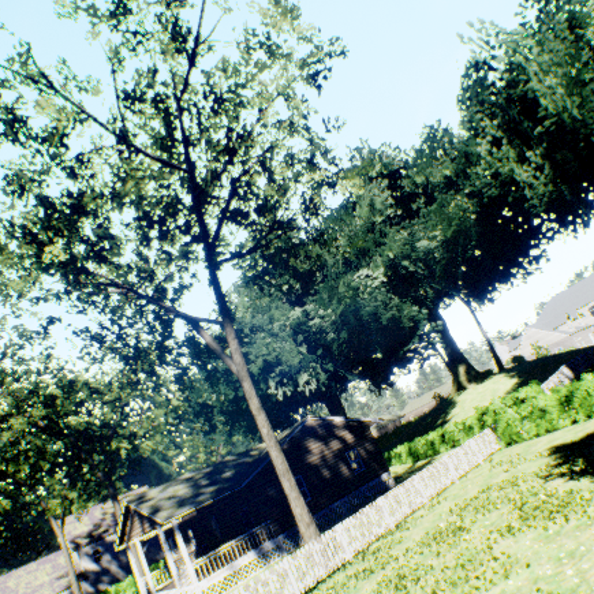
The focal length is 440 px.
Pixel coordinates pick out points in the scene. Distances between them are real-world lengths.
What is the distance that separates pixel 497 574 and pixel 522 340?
7059cm

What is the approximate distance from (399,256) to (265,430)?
2412 cm

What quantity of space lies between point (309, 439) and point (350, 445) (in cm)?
335

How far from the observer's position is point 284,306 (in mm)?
39406

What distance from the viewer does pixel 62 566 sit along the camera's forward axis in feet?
168

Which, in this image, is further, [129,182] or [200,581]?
[200,581]

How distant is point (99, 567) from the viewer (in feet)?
166

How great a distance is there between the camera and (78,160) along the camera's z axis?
16659 millimetres

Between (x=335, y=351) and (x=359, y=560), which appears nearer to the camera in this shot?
(x=359, y=560)

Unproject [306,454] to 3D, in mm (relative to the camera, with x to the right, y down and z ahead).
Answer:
(700, 10240, 27545)

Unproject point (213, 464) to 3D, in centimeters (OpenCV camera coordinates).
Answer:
(-551, 1141, 2907)

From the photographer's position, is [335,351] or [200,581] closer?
[200,581]

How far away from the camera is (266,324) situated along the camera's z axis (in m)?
38.7

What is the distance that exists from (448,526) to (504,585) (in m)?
6.00

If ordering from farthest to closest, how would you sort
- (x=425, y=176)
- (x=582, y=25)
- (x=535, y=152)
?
(x=425, y=176) > (x=582, y=25) > (x=535, y=152)

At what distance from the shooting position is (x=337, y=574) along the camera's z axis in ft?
48.0

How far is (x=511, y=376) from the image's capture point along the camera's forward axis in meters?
43.6

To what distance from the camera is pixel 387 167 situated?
155 ft

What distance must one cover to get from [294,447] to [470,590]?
65.0 ft

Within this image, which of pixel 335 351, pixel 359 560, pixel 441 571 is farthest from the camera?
pixel 335 351

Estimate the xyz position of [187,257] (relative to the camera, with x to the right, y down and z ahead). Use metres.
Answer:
(-4.97, -1.74, 20.99)

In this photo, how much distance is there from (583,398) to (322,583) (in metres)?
14.7

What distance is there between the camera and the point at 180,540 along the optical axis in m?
21.4
